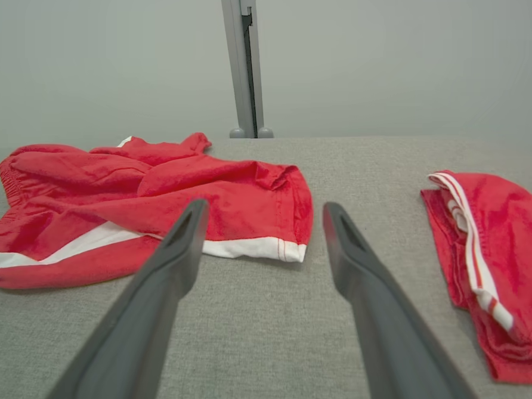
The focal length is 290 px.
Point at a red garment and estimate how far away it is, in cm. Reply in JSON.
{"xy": [117, 182], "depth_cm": 28.7}
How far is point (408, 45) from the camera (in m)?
0.57
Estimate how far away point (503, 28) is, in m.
0.53
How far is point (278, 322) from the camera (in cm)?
20.0
